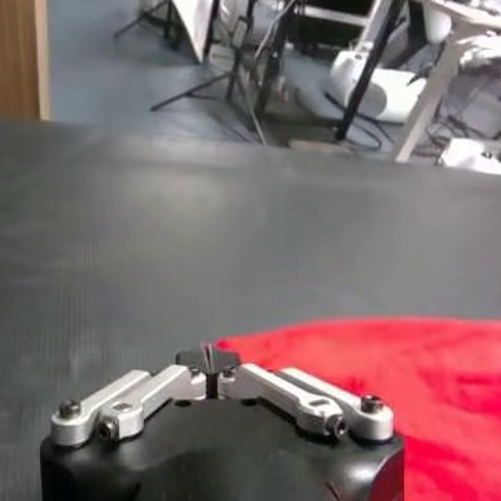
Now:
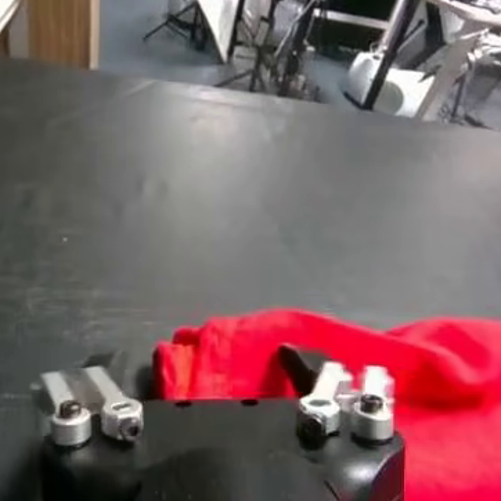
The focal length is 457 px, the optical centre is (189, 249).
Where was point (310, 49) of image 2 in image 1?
[289, 46]
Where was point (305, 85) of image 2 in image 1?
[285, 86]
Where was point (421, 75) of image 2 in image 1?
[408, 77]
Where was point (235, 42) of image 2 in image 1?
[212, 40]
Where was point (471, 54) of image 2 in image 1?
[461, 57]
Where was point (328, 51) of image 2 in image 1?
[308, 49]
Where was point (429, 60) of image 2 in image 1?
[413, 59]
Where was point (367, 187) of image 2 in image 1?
[412, 303]
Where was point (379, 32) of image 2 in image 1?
[359, 29]
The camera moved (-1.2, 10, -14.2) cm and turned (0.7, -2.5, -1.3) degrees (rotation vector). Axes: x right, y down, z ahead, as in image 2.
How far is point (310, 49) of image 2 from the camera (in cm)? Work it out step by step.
In image 1: (289, 46)
Lens distortion: small
Without the rotation = (289, 46) rotated by (-0.7, 2.5, 1.3) degrees = (314, 53)
Disparity in x = 314 - 310 = 4 px, too small to triangulate
Depth by eye ~ 359.5 cm
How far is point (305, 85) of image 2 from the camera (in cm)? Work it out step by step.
In image 1: (285, 86)
Lens distortion: small
Without the rotation = (285, 86) rotated by (-0.7, 2.5, 1.3) degrees = (309, 93)
Disparity in y = 93 - 85 = 8 px, too small to triangulate
Depth by eye ~ 292.3 cm
